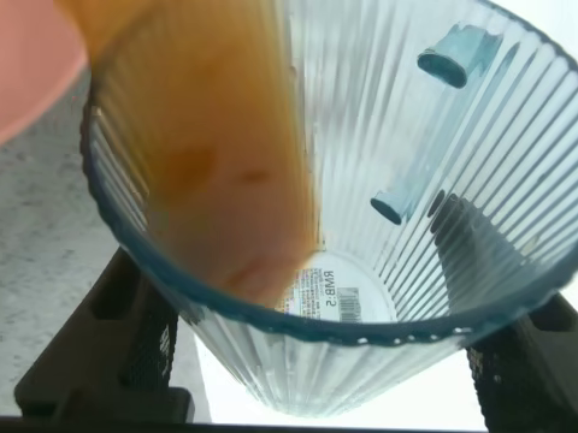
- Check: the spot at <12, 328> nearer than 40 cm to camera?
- yes
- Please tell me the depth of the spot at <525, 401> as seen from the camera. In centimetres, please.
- 7 cm
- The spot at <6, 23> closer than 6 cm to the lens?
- no
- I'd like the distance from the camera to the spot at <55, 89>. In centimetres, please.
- 12 cm
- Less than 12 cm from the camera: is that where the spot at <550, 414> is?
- yes
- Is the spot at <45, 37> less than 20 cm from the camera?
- yes
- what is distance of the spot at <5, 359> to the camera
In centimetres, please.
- 21 cm
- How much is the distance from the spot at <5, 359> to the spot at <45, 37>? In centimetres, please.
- 19 cm
